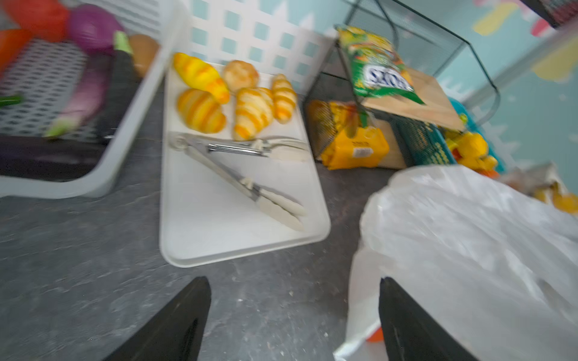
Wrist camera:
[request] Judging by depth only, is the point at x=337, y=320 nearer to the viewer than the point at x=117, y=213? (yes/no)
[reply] No
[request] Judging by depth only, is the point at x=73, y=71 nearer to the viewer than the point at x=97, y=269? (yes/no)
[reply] No
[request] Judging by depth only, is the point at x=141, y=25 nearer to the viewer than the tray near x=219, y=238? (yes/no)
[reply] No
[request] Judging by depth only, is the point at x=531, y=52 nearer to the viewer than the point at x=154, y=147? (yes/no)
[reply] No
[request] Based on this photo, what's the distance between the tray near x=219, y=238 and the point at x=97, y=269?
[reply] 137 millimetres
